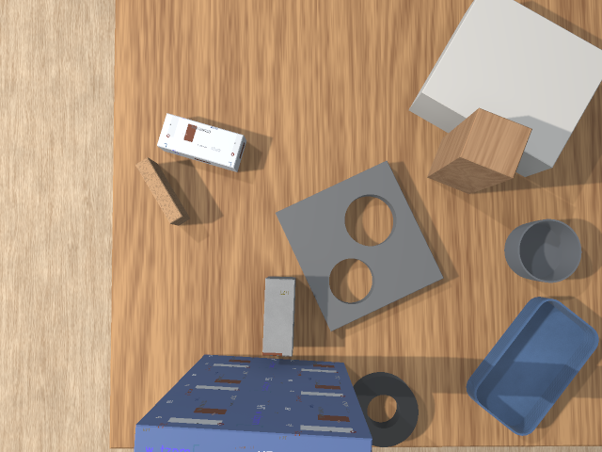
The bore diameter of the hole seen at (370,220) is 5.1 centimeters.
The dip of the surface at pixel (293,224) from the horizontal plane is 0 deg.
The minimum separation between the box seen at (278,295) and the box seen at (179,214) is 10.0 centimeters.
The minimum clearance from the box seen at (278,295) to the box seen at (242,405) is 1.2 centimeters.
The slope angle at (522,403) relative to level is 0 deg.
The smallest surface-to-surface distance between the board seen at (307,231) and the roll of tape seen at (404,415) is 5.7 centimeters.
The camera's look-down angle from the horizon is 87 deg.
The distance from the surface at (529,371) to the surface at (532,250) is 12.2 centimeters.
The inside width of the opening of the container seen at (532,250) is 5.7 centimeters.
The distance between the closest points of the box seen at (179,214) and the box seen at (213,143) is 1.4 centimeters.
